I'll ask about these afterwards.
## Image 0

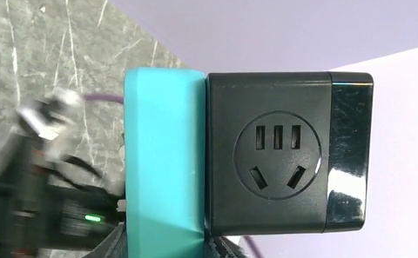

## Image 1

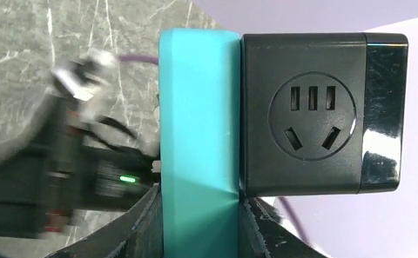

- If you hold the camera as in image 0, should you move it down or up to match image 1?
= down
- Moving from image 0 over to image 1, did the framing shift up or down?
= down
